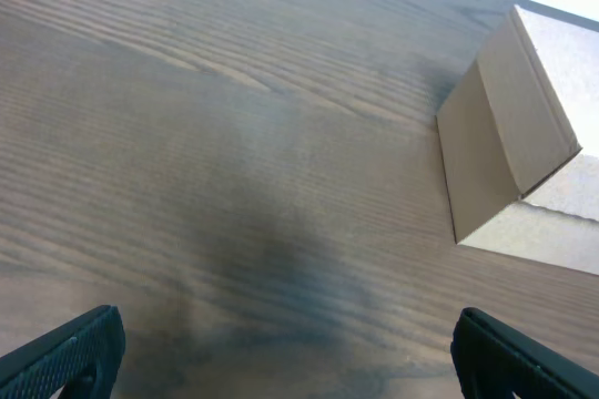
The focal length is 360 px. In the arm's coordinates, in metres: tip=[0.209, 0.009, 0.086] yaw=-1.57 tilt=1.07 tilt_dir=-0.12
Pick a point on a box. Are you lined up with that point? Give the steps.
Box: pixel (538, 114)
Spot straight below the gripper: (241, 380)
Offset right in the picture ≈ 0.140 m
Offset up in the picture ≈ 0.122 m
Picture right, in the arm's axes = (cos(yaw), sin(yaw)) = (cos(-1.57), sin(-1.57)) = (0.001, -1.000)
Picture up, in the arm's axes = (-sin(yaw), cos(yaw)) = (1.000, 0.001)
Move = offset right × picture right + offset up × picture up = 0.140 × (0.001, -1.000) + 0.122 × (1.000, 0.001) = (0.122, -0.140) m
Target = tip + move = (0.209, 0.009) + (0.122, -0.140) = (0.331, -0.131) m
Distance to move = √(0.122² + (-0.140)²) = 0.186 m
Lined up (within 0.02 m)? 0.186 ≥ 0.02, so no
